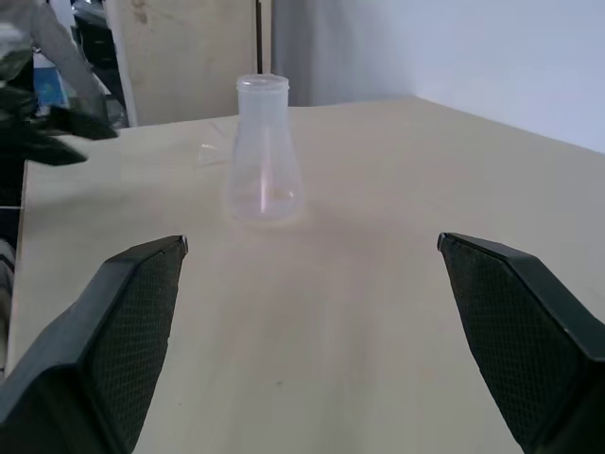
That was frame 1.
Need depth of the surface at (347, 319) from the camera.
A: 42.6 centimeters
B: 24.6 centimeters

B: 24.6 centimeters

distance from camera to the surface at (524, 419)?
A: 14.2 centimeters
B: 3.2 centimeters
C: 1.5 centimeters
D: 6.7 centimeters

D: 6.7 centimeters

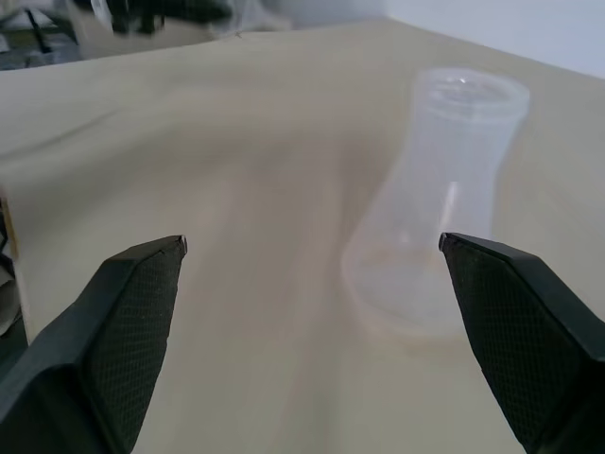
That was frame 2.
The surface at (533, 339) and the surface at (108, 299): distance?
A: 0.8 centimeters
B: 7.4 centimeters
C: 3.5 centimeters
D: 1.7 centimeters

B: 7.4 centimeters

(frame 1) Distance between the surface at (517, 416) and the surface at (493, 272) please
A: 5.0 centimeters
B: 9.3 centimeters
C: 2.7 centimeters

C: 2.7 centimeters

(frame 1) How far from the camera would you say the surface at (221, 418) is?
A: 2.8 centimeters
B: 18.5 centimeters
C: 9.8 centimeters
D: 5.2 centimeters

B: 18.5 centimeters

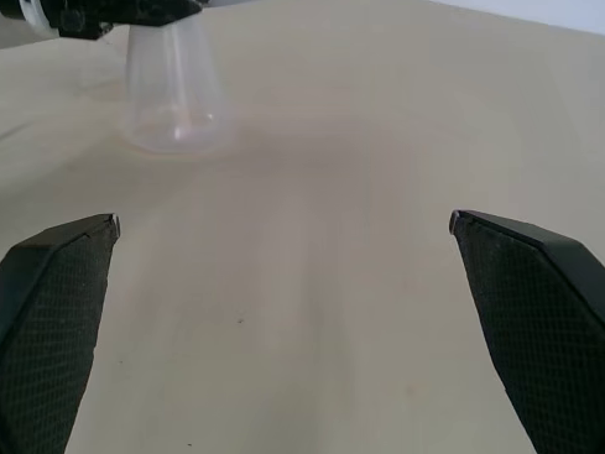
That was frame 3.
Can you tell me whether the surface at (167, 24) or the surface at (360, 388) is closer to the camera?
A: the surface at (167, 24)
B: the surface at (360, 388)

B: the surface at (360, 388)

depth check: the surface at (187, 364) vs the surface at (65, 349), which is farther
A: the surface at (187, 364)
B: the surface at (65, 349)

A: the surface at (187, 364)

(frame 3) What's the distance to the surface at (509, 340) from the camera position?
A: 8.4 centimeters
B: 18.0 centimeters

A: 8.4 centimeters

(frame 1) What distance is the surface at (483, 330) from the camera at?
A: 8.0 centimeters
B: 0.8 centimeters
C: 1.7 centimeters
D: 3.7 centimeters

A: 8.0 centimeters

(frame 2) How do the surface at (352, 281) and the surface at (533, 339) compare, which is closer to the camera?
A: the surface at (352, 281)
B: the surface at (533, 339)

B: the surface at (533, 339)

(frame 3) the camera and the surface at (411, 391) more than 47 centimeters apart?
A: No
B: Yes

A: No

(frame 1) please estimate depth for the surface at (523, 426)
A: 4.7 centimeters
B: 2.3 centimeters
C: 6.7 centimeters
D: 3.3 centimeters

C: 6.7 centimeters

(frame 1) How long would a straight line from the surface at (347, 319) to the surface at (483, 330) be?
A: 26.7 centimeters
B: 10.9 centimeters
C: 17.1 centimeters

C: 17.1 centimeters

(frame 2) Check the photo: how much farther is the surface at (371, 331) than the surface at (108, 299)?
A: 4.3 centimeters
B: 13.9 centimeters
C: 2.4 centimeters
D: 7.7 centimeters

B: 13.9 centimeters

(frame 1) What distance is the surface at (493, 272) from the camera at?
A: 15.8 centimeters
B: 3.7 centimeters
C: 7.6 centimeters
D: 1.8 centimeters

C: 7.6 centimeters

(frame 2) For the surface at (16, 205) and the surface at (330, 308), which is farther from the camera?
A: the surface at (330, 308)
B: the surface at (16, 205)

B: the surface at (16, 205)

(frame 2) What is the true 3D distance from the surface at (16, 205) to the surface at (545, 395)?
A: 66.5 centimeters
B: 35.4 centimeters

B: 35.4 centimeters

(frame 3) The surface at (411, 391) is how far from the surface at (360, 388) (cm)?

1.9 centimeters

